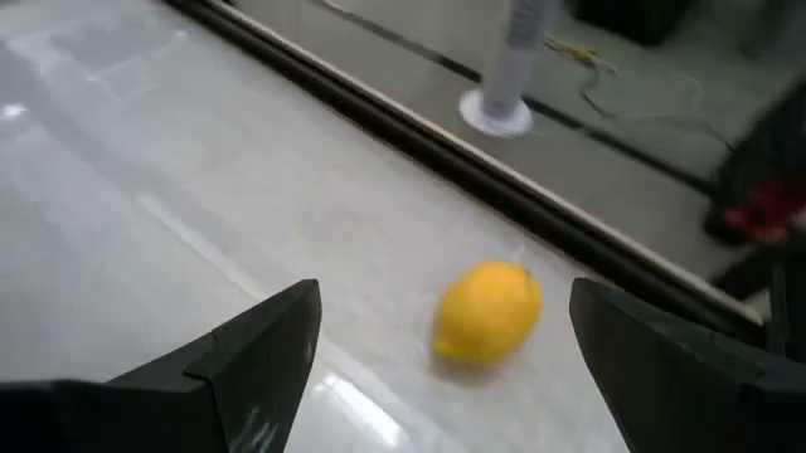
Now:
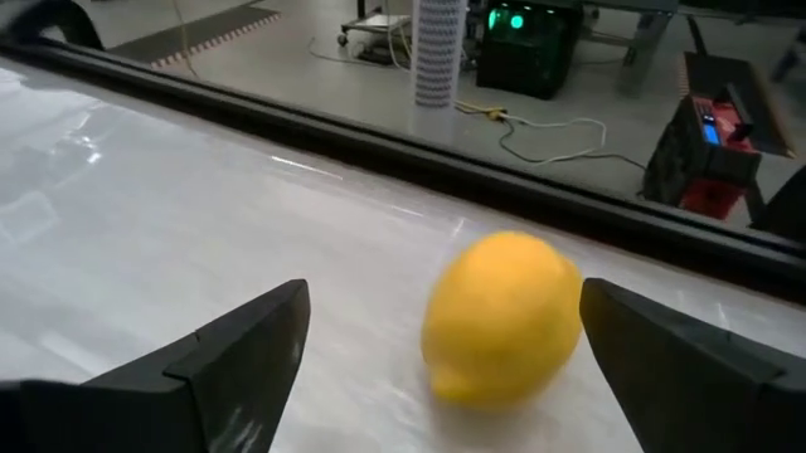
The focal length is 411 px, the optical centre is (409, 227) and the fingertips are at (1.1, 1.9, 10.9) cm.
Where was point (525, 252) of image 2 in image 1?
[506, 280]
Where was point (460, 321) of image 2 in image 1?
[457, 317]
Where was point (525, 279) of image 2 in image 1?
[501, 301]
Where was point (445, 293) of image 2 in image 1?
[453, 296]
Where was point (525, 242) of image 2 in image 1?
[512, 274]
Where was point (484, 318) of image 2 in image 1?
[470, 320]
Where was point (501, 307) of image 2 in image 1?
[482, 316]
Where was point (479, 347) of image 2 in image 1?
[465, 336]
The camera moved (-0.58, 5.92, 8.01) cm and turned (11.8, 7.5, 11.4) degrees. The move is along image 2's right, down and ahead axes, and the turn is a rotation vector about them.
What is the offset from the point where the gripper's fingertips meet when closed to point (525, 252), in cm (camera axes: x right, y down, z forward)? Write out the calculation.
Match in image 1: (506, 280)
Lens distortion: small
Corrected for the turn = (506, 280) rotated by (-11.8, -7.5, -11.4) degrees = (471, 351)
Parallax in y = 351 - 252 = 99 px
Pixels from centre = 351 - 227 = 124 px
Depth = (focal length · move down - pixels from centre · move ahead) / parallax = (411 · 5.92 - 124 · 8.01) / 99 = (2433.12 - 993.24) / 99 = 1439.88 / 99 = 14.5 cm
Right of the camera = (x - centre x) · depth / focal length = (525 - 409) · 14.5 / 411 = 4.1 cm
Down from the camera = (y - centre y) · depth / focal length = (252 - 227) · 14.5 / 411 = 0.9 cm
From the fingertips = (right, down, depth) - fingertips = (4.1, 0.9, 14.5) - (1.1, 1.9, 10.9) = (3.0, -1.0, 3.6) cm
Between the fingers? no
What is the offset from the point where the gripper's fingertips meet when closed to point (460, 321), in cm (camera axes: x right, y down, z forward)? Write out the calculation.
Match in image 1: (457, 317)
Lens distortion: small
Corrected for the turn = (457, 317) rotated by (-11.8, -7.5, -11.4) degrees = (431, 403)
Parallax in y = 403 - 321 = 82 px
Pixels from centre = 403 - 227 = 176 px
Depth = (focal length · move down - pixels from centre · move ahead) / parallax = (411 · 5.92 - 176 · 8.01) / 82 = (2433.12 - 1409.76) / 82 = 1023.36 / 82 = 12.5 cm
Right of the camera = (x - centre x) · depth / focal length = (460 - 409) · 12.5 / 411 = 1.6 cm
Down from the camera = (y - centre y) · depth / focal length = (321 - 227) · 12.5 / 411 = 2.9 cm
From the fingertips = (right, down, depth) - fingertips = (1.6, 2.9, 12.5) - (1.1, 1.9, 10.9) = (0.5, 1.0, 1.6) cm
Between the fingers? maybe
